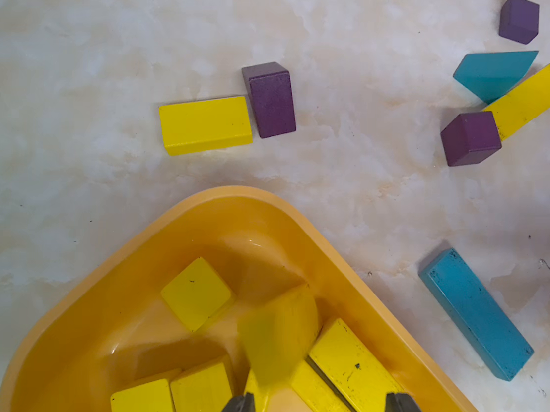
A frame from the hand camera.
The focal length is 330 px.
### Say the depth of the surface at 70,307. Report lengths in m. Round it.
0.16 m

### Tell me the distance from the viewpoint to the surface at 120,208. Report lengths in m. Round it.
0.24 m

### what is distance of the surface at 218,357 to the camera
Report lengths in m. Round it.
0.22 m

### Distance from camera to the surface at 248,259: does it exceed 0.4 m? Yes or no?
no

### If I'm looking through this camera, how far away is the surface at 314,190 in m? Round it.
0.25 m

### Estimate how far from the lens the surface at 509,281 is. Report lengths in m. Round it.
0.24 m

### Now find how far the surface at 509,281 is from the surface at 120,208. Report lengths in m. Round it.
0.29 m

